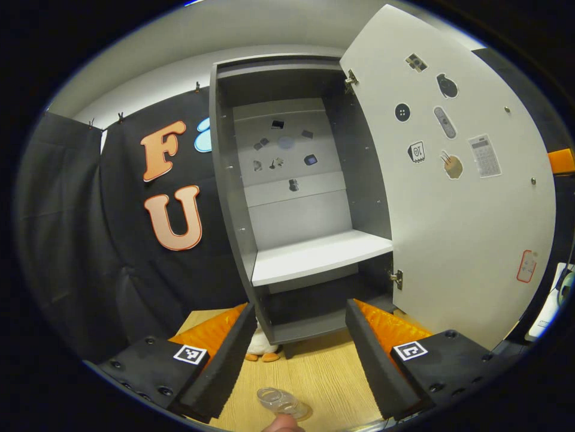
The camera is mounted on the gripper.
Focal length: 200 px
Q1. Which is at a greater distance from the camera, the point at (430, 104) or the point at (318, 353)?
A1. the point at (318, 353)

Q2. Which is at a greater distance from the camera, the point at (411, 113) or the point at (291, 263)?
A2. the point at (291, 263)

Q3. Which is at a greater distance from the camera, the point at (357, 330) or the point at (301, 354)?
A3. the point at (301, 354)

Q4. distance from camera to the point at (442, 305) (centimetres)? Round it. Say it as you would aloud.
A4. twenty-four centimetres

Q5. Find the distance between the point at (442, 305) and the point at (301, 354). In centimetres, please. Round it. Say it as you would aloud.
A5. forty-three centimetres

